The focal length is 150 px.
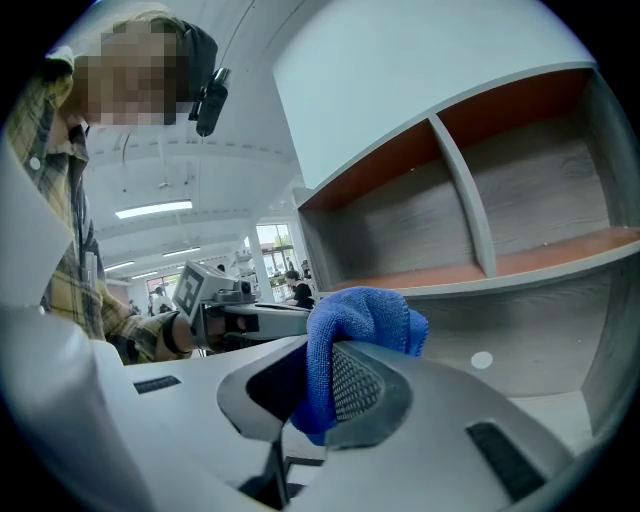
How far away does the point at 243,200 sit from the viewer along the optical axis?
113.85 inches

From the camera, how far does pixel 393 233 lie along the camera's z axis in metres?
0.317

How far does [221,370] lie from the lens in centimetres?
5.2

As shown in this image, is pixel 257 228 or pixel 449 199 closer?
pixel 449 199

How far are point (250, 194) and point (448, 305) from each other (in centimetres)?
332.9

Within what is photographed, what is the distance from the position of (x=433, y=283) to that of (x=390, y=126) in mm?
341

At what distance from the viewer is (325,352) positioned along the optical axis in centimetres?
9.1

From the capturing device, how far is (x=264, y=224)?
3.727m

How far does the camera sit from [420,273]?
0.832 feet

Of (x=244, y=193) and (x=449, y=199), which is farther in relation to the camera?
(x=244, y=193)

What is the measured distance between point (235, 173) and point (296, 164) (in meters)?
0.993

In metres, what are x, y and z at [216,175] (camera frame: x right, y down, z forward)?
(-1.604, -1.283, 1.883)

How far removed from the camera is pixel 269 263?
12.491ft

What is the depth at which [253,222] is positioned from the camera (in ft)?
11.720

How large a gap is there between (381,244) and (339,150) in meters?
0.289

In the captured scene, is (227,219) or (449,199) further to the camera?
(227,219)

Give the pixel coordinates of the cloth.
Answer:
(360, 315)

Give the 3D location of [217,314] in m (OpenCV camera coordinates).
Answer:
(-0.117, 0.064, 0.146)
